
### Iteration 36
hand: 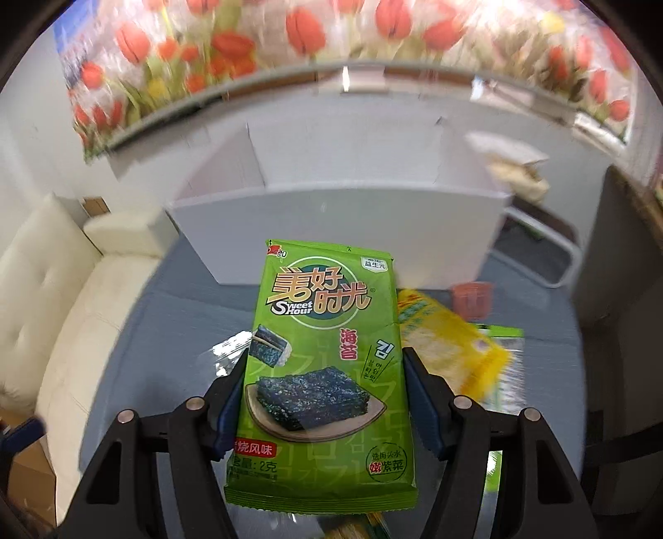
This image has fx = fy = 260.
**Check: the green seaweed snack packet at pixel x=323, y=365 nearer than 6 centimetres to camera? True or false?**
false

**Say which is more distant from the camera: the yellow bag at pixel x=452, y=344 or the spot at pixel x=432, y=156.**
spot at pixel x=432, y=156

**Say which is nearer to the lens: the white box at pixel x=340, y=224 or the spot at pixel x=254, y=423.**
spot at pixel x=254, y=423


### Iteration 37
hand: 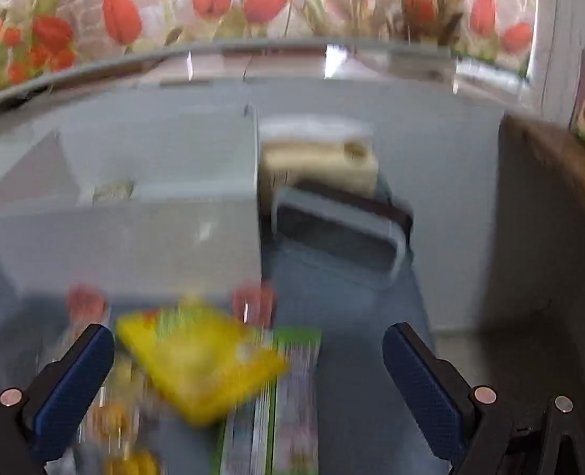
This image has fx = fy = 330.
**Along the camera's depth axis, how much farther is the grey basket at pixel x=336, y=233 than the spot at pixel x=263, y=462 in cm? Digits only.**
13.8

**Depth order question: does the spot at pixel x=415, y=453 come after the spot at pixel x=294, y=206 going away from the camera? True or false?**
false


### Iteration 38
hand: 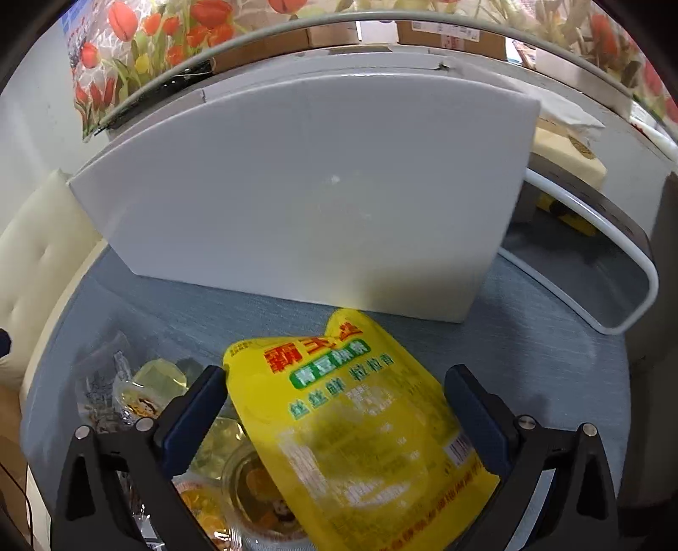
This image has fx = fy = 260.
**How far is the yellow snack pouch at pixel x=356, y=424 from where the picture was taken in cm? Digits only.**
8.5

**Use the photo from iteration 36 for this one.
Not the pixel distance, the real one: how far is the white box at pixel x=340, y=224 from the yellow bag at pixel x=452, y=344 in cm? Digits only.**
12.9

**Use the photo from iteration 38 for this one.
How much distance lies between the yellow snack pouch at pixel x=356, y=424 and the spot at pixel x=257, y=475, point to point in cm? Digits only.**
4.3


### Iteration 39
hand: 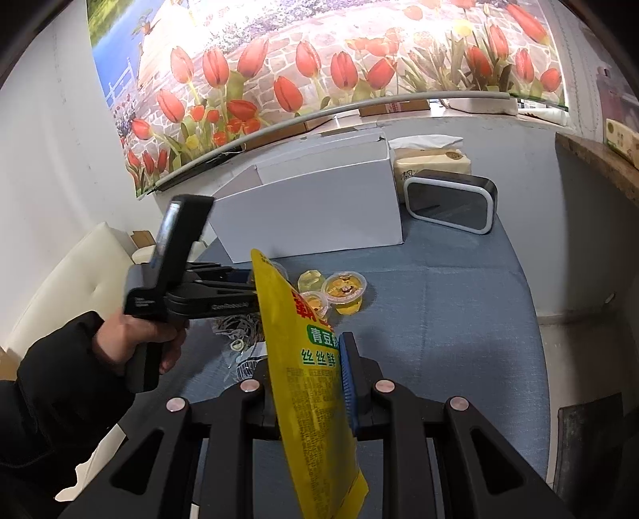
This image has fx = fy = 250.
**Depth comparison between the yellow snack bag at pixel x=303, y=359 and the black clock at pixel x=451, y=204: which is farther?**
black clock

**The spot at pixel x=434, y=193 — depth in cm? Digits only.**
30.0

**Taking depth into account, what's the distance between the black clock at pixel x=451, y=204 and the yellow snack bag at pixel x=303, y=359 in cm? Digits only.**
31.0

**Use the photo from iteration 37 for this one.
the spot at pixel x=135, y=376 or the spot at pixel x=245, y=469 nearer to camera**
spot at pixel x=245, y=469

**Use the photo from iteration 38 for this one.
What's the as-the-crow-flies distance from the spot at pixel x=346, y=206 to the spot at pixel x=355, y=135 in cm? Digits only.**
2.8

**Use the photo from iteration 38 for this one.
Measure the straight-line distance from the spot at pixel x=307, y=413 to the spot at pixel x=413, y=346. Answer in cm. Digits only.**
6.9

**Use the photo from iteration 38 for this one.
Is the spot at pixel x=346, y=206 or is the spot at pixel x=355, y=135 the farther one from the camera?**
spot at pixel x=346, y=206

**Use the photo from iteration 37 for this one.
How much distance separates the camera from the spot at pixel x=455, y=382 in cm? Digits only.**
7.3

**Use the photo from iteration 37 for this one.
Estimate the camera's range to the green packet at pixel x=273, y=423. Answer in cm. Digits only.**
19.5

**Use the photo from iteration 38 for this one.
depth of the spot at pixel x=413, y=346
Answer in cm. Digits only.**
13.1

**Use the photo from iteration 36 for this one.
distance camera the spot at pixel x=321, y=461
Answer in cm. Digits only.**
7.7

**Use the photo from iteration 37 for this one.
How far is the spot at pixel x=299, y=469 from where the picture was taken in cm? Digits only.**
17.1

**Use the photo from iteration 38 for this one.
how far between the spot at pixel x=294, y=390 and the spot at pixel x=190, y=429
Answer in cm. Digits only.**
4.2

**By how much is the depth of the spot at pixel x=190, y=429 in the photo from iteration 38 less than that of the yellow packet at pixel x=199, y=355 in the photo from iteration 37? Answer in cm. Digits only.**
14.3

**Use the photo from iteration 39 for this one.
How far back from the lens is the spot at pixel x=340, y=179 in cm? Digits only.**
27.4

